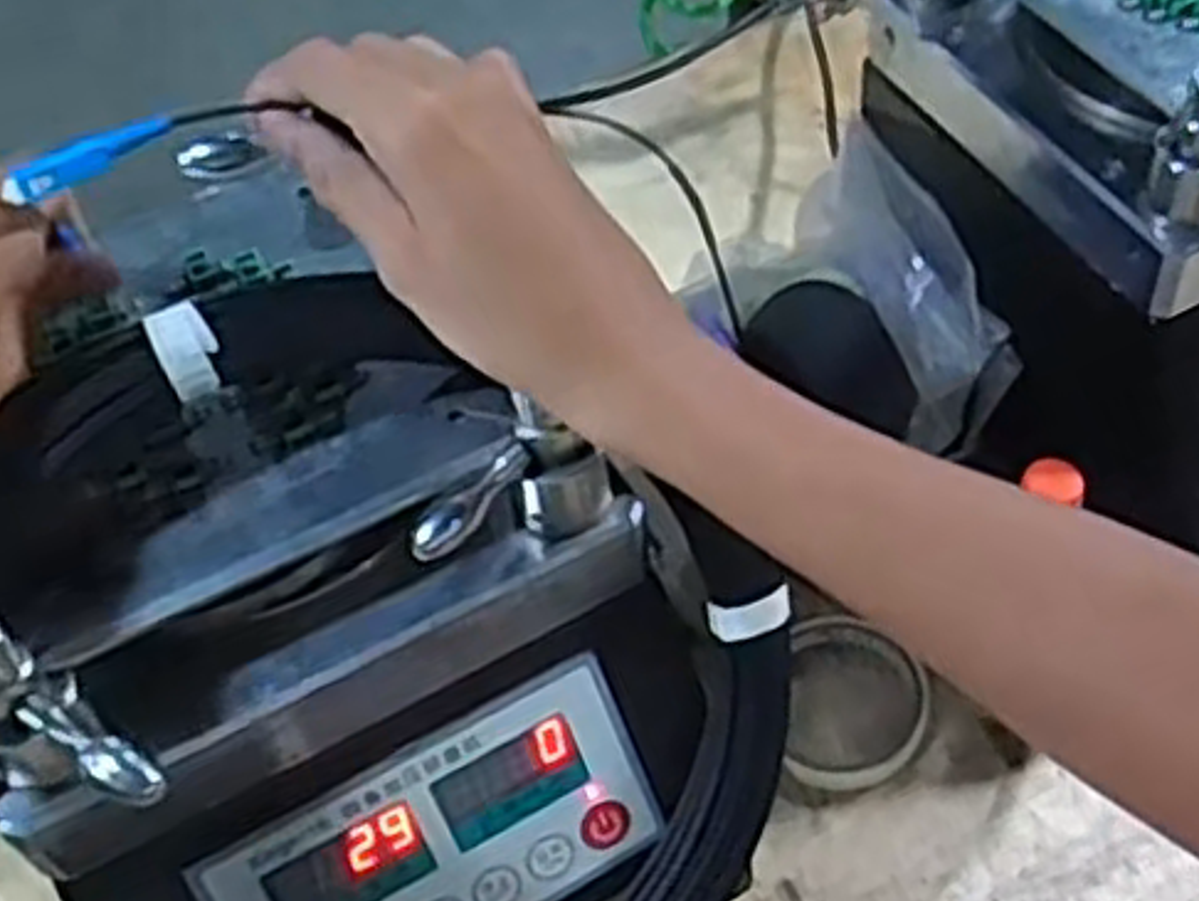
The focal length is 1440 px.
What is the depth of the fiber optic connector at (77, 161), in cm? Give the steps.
Edge pixels: (2, 200), (171, 116)
Actual size ≈ 5.3 cm
Size in pixels = √((171 − 2)² + (200 − 116)²) = 189 px
Depth = focal length × actual size ÷ size in pixels = 1440 × 5.3 ÷ 189 = 40.4 cm
